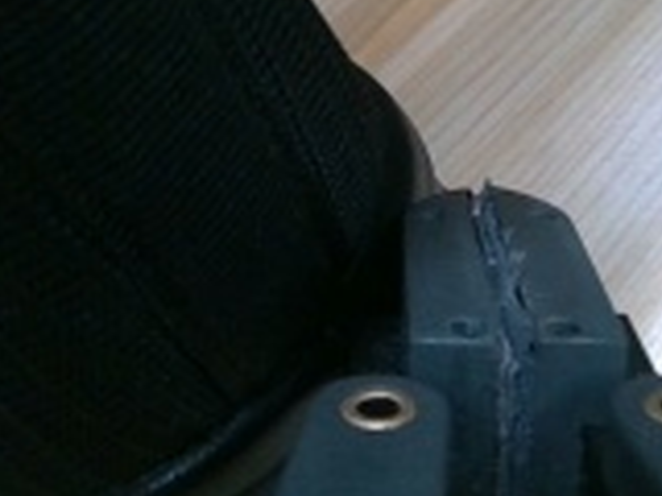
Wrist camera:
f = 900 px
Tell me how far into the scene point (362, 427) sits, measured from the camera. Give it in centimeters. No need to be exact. approximately 7 centimeters
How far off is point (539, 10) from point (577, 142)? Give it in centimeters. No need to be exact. approximately 3 centimeters
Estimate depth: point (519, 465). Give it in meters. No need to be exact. approximately 0.08 meters
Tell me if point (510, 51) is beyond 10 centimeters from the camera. yes
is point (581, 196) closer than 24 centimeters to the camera yes
